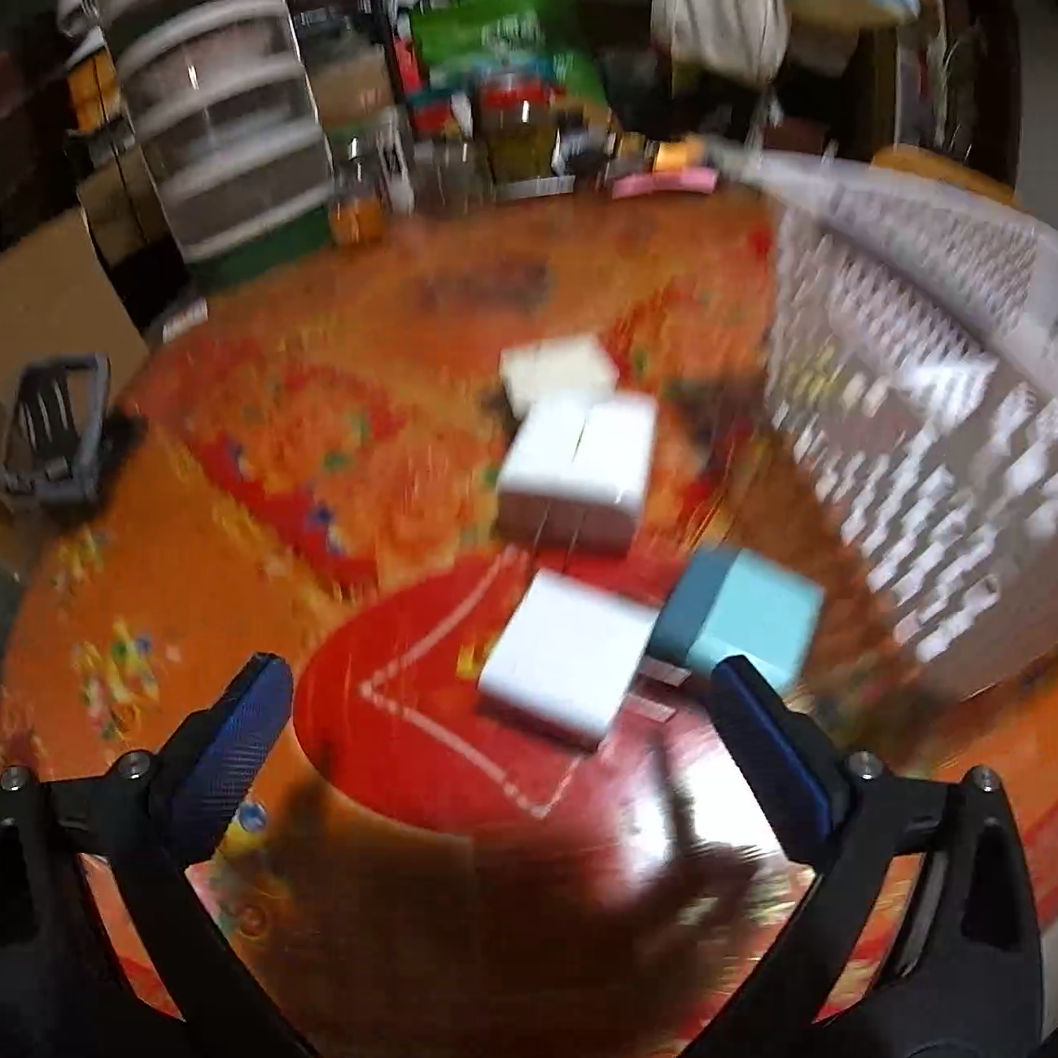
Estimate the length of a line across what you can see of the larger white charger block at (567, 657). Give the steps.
Physical size ≈ 4.5 cm
Endpoints: (504, 629), (629, 684)
Apparent size = √((629 − 504)² + (684 − 629)²) = 137 px
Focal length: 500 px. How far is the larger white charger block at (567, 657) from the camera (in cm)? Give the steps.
Distance = focal length × physical size ÷ apparent size = 500 × 4.5 ÷ 137 = 16.4 cm
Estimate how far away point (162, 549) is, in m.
0.27
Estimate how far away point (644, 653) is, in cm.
16.0
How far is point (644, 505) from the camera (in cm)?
23.2
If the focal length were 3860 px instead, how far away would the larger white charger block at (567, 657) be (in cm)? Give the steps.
Distance = focal length × physical size ÷ apparent size = 3860 × 4.5 ÷ 137 = 126.8 cm
